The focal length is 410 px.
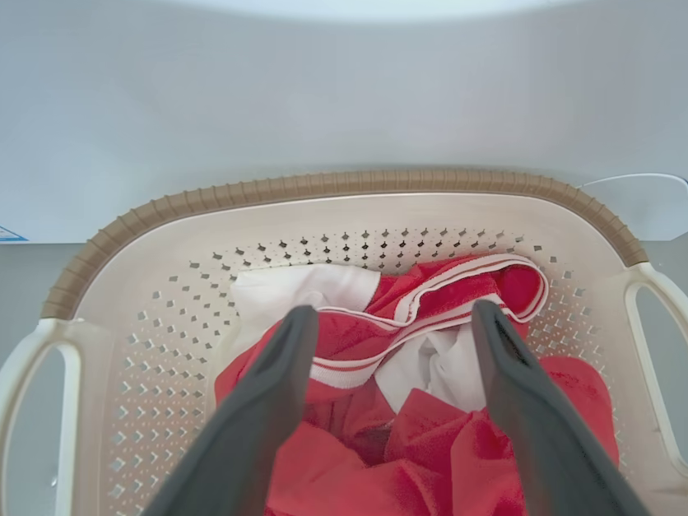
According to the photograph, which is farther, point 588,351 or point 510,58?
point 588,351

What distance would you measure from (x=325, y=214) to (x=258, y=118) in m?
0.064

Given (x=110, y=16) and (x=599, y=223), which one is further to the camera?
(x=599, y=223)

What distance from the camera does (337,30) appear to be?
4.96 inches

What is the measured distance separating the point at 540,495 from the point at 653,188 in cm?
24.6

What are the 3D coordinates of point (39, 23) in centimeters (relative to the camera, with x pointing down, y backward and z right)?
(-7.0, -12.6, -9.0)

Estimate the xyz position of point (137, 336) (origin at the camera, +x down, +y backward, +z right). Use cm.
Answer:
(3.9, -22.0, -10.3)

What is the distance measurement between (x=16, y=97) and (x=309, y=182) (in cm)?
11.4

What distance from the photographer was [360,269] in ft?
0.844

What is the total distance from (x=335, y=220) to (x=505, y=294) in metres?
0.111

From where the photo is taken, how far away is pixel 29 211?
9.94 inches

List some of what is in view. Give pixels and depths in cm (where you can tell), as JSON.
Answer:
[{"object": "white washing machine", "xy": [374, 81], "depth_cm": 14.7}, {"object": "red clothes", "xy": [408, 442]}, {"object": "round white cap", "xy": [642, 192], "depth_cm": 22.8}, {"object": "cream basket", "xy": [168, 235], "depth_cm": 20.3}]

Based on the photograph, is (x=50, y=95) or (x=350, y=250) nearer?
(x=50, y=95)

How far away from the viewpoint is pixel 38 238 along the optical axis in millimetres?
291

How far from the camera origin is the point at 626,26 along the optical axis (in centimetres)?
11.7

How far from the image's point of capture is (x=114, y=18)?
0.407 ft

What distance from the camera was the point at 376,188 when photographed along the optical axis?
0.203 m

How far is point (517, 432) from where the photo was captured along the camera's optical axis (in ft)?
0.226
